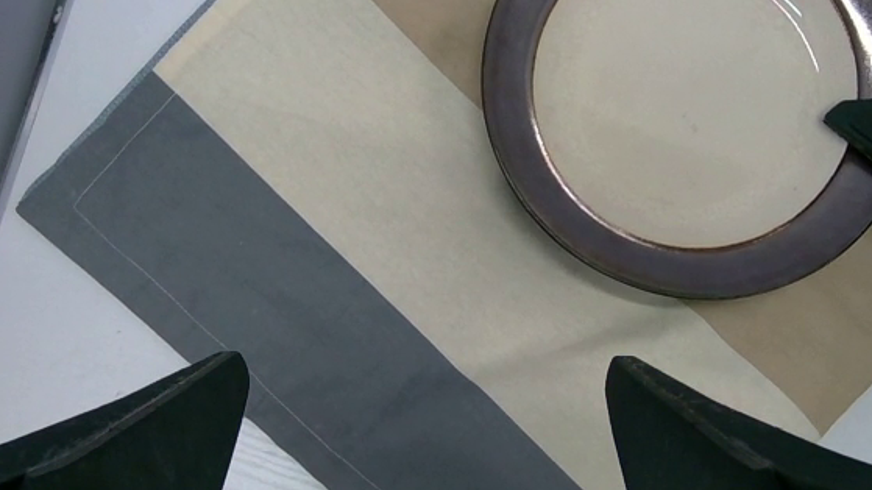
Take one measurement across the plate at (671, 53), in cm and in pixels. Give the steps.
Real span ≈ 18.6 cm
Edge pixels: (484, 105), (833, 105)
Apparent span = 833 - 484 = 349 px
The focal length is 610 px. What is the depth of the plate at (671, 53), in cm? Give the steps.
Distance from the camera = focal length · real span / apparent span = 610 · 18.6 / 349 = 32.5 cm
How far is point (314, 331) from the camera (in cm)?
32.6
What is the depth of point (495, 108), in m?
0.311
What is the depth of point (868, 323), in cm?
33.2
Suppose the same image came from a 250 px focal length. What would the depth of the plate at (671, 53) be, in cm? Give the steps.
Distance from the camera = focal length · real span / apparent span = 250 · 18.6 / 349 = 13.3 cm
